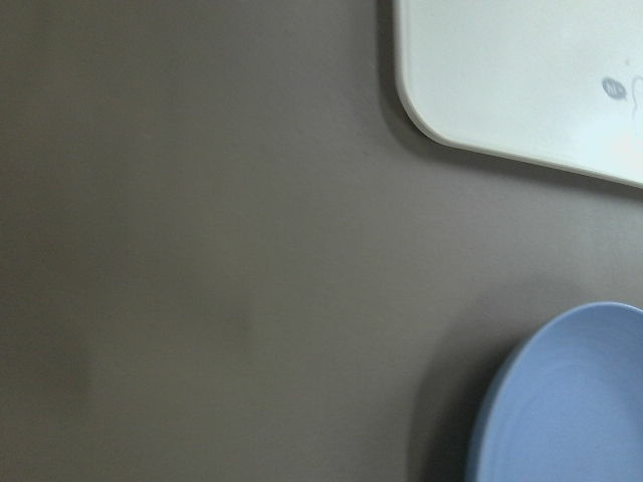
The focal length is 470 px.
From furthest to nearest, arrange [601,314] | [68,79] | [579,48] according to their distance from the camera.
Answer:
1. [579,48]
2. [601,314]
3. [68,79]

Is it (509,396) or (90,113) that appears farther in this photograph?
(509,396)

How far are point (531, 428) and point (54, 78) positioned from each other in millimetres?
324

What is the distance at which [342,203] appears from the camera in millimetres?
264

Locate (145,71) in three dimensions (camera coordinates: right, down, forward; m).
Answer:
(-0.088, -0.085, 0.232)

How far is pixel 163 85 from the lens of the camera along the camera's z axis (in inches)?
9.25

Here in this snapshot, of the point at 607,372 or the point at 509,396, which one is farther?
the point at 607,372

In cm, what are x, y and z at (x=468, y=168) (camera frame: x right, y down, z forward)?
(9.6, -4.9, 30.5)

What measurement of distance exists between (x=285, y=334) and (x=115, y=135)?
0.425 ft

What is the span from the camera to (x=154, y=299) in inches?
8.59

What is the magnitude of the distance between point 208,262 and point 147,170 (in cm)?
5.4

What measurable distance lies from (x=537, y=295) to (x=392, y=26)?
0.659 ft

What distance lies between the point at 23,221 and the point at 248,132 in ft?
0.374

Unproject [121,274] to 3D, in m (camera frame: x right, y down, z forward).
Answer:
(-0.092, 0.015, 0.214)

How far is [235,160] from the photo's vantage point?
24.5 centimetres

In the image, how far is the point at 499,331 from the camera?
29.7 cm

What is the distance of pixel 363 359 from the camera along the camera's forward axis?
0.255 metres

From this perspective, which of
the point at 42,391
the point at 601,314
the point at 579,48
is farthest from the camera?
the point at 579,48

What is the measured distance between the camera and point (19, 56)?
0.209 m

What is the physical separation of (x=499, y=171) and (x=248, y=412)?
0.222 metres

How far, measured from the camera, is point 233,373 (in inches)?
8.95

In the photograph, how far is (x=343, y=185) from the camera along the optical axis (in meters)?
0.266
